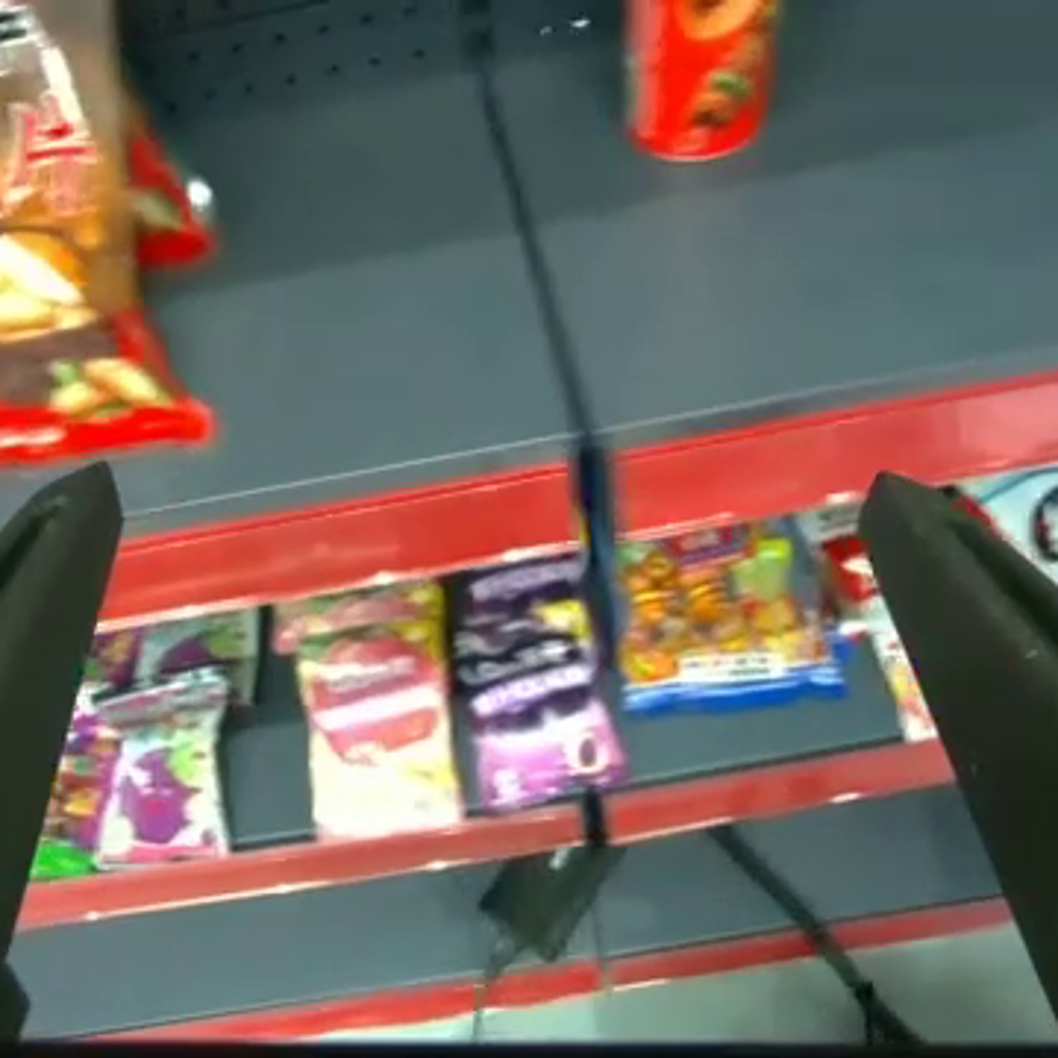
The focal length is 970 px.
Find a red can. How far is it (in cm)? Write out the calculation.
Pixel: (671, 121)
Endpoints: (630, 80), (768, 80)
Size in pixels = 768 − 630 = 138 px
Real size ≈ 6.4 cm
Depth = focal length × real size / size in pixels = 970 × 6.4 / 138 = 45.0 cm
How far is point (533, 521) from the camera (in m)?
0.391
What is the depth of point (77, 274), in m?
0.400
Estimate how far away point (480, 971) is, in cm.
100.8
